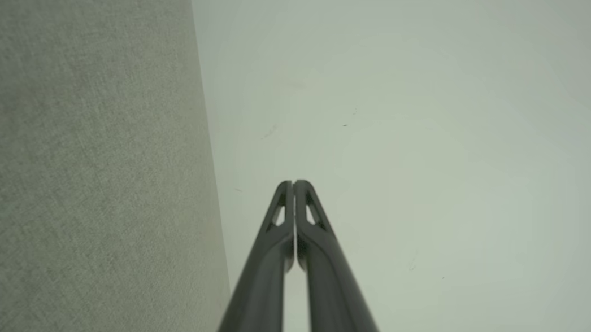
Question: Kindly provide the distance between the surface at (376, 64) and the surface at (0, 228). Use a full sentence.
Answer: Going straight from the surface at (376, 64) to the surface at (0, 228) covers 19.2 inches.

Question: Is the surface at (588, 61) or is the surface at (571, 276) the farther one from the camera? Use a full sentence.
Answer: Between the surface at (588, 61) and the surface at (571, 276), the one lying at greater depth is the surface at (571, 276).

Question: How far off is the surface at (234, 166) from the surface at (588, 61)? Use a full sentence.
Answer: The estimated distance from the surface at (234, 166) to the surface at (588, 61) is 26.1 inches.

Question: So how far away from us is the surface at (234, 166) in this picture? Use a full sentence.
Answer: The distance from the camera to the surface at (234, 166) is 23.4 inches.

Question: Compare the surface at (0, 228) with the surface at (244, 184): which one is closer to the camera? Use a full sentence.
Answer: Depth-wise, of the surface at (0, 228) and the surface at (244, 184), the nearer is the surface at (0, 228).

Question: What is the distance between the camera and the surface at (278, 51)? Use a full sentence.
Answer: The surface at (278, 51) lies at roughly 18.7 inches from the camera.

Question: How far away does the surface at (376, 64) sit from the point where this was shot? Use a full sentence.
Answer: Measured from the camera, the surface at (376, 64) is 18.4 inches away.

